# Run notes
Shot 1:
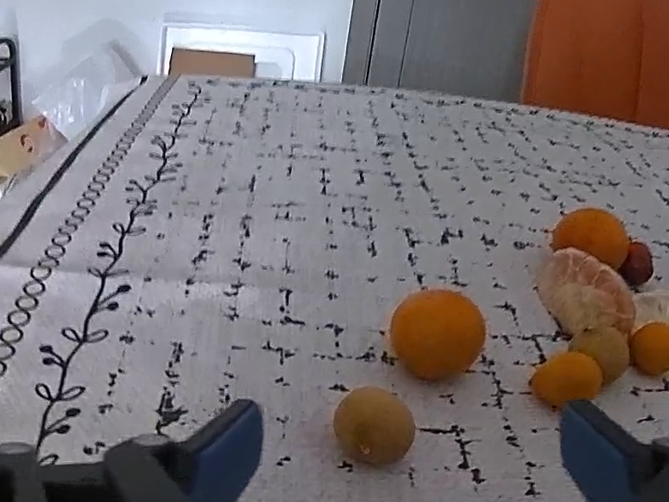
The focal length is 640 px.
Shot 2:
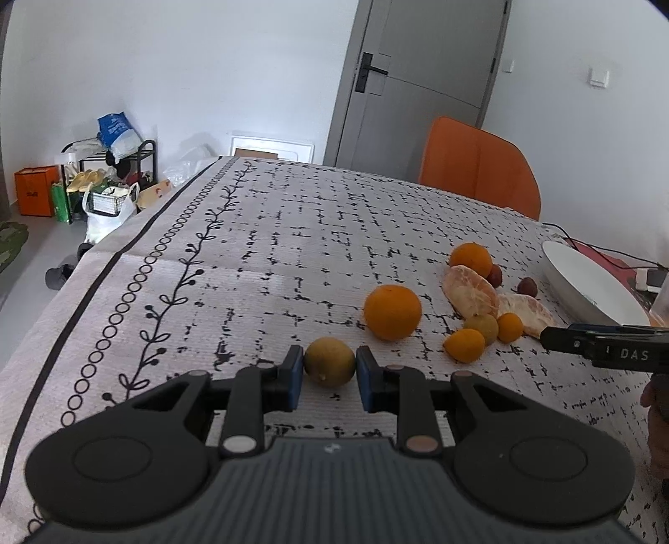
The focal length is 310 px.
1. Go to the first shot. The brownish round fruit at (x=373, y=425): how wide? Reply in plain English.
Somewhere near 1.1 in.
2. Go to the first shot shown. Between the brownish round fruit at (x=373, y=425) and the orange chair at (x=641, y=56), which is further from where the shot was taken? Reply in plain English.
the orange chair
